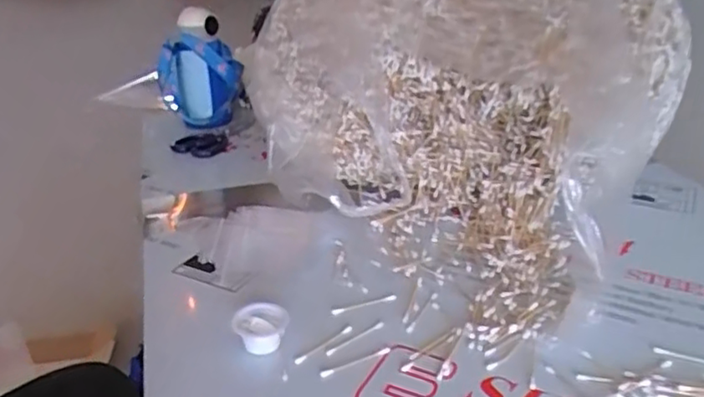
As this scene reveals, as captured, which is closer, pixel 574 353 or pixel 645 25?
pixel 574 353

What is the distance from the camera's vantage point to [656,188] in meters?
0.909

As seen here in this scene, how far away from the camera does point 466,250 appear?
75.5 cm

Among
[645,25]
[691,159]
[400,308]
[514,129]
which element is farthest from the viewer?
[691,159]

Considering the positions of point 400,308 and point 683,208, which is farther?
point 683,208

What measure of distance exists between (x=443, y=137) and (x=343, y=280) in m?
0.259

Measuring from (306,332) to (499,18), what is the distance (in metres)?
0.441

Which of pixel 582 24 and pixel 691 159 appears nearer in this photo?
pixel 582 24

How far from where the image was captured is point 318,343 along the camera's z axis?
1.994 ft

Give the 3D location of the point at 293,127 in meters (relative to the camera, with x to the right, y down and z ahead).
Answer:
(-0.084, -0.101, 0.903)

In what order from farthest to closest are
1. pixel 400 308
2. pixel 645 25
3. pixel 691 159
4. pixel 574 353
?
pixel 691 159, pixel 645 25, pixel 400 308, pixel 574 353

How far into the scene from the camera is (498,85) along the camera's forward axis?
78.3 centimetres

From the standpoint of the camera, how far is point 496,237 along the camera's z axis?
2.487ft

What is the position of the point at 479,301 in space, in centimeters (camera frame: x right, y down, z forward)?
(13.4, 10.9, 66.6)

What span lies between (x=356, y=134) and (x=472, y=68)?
17.3 cm

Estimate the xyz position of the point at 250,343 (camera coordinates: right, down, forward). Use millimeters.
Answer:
(-95, 136, 593)

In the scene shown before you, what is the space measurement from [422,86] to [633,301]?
0.378m

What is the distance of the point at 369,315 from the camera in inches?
25.60

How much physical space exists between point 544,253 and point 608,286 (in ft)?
0.247

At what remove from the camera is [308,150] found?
888 millimetres

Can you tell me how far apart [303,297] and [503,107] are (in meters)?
0.353

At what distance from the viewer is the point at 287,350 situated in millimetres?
603

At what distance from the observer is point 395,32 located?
0.862 meters
